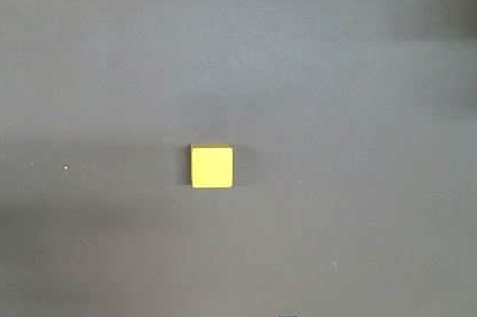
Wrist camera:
1. Can the hand, opened 0.1 m, get around the block at [211, 166]? Reply YES or NO.
YES
2. What's the depth of the block at [211, 166] in this frame?
0.55 m
